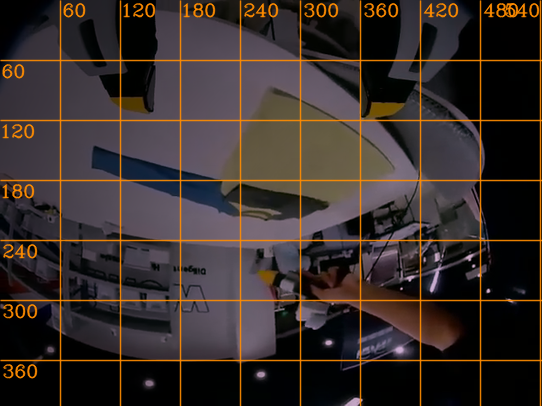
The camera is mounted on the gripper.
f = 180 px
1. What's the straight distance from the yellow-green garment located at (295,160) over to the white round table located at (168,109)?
About 236 mm
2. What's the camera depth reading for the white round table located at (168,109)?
About 200 mm
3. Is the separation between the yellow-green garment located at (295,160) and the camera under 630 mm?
Yep
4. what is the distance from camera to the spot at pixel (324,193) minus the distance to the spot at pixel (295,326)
About -2742 mm
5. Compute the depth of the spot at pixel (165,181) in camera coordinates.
About 360 mm
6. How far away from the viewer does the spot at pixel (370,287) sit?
About 280 mm
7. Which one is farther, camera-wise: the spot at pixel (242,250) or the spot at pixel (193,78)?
The spot at pixel (242,250)
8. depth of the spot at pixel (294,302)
About 3514 mm
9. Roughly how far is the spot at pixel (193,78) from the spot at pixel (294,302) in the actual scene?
About 4328 mm
